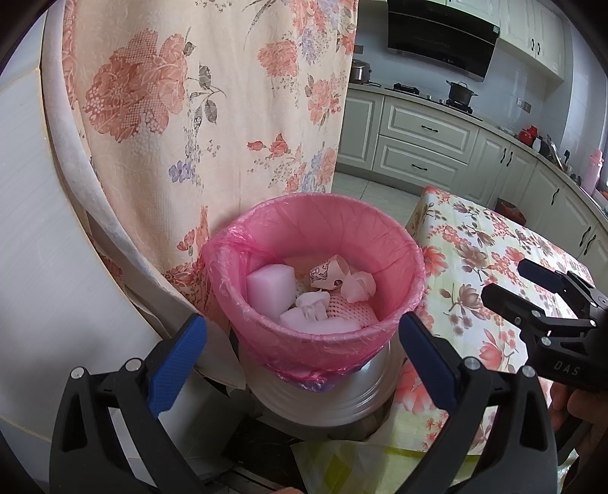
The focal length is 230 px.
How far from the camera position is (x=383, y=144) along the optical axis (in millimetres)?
1589

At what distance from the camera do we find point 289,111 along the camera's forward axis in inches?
13.29

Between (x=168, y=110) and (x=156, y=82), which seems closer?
(x=156, y=82)

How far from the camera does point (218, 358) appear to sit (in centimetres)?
28.2

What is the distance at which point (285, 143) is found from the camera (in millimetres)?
375

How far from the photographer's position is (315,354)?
18.9 centimetres

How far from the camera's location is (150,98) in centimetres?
12.3

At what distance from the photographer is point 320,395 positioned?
12.82 inches

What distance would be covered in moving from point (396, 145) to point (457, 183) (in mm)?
567

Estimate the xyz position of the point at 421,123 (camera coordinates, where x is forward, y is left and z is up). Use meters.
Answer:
(1.349, -0.859, 0.913)

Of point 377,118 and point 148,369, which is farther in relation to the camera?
point 377,118

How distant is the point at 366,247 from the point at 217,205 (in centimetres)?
23.5

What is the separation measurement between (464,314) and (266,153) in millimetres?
402

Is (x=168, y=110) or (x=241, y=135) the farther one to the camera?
(x=241, y=135)

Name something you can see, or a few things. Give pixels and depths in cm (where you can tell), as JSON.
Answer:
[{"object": "floral curtain", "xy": [213, 114], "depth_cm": 23.0}, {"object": "white foam net", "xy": [350, 310]}, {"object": "white foam block", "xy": [270, 287], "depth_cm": 32.2}]

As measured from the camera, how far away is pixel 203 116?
21.9 centimetres

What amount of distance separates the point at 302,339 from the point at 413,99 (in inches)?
68.28

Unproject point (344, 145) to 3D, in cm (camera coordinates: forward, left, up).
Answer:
(173.7, -33.3, 84.1)
